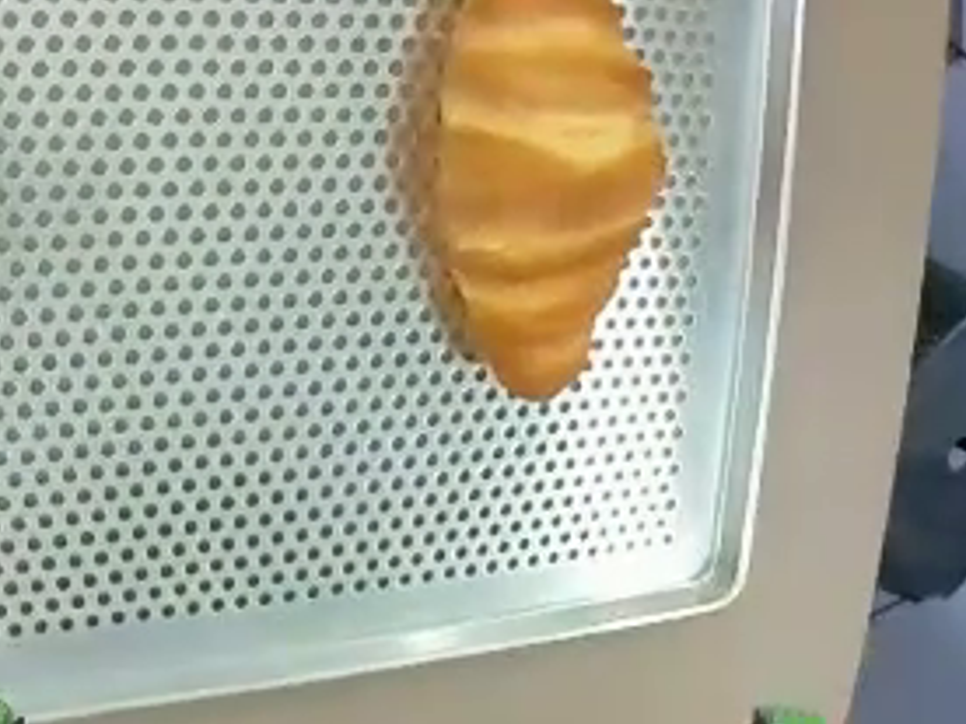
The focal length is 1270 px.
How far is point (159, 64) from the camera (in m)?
0.346
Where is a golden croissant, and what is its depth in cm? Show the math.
Position in the image: (554, 152)
Edge pixels: (434, 149), (661, 164)
Size in pixels = sqrt((661 - 434)**2 + (164 - 149)**2) = 227 px
True size ~ 6.6 cm
Distance from the camera = focal length * true size / size in pixels = 1270 * 6.6 / 227 = 36.9 cm
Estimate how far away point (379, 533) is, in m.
0.413
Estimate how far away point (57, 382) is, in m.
0.361
